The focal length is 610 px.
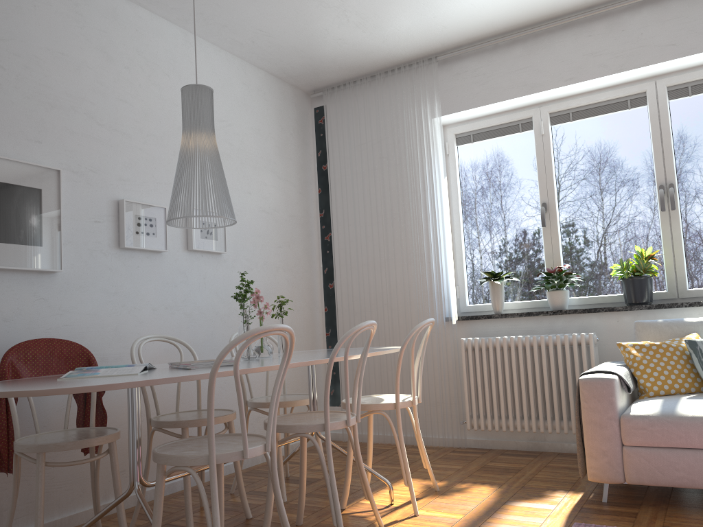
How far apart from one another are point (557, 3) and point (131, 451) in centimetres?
364

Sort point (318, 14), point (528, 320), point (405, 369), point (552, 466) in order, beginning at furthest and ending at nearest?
point (405, 369), point (528, 320), point (318, 14), point (552, 466)

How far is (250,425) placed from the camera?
4176 mm

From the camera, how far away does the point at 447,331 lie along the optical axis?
440 cm

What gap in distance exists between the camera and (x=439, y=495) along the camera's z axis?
3.18 metres

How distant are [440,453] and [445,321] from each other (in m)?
0.92

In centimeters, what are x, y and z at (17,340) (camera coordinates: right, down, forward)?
(-157, 31, 285)

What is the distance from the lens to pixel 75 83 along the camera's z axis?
10.7ft

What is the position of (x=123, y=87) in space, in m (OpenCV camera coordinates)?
(-1.32, -1.08, 3.52)

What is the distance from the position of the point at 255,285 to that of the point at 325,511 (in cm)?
183

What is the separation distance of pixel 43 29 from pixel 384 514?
9.76 feet

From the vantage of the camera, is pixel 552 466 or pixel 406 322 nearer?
pixel 552 466

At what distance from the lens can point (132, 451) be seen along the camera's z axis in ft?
7.28

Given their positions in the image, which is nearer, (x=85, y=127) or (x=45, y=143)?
(x=45, y=143)

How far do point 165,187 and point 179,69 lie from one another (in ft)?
2.67

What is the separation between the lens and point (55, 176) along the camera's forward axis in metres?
3.05

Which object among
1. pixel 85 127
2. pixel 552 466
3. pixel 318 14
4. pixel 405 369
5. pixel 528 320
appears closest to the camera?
pixel 85 127

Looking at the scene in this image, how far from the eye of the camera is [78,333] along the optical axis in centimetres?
313

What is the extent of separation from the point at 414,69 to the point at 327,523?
10.8ft

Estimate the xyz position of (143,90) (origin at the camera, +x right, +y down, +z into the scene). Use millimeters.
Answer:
(-1246, -1100, 3652)

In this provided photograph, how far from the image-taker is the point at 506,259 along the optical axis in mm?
4542

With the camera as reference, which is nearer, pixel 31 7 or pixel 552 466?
pixel 31 7

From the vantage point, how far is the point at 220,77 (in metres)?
4.25
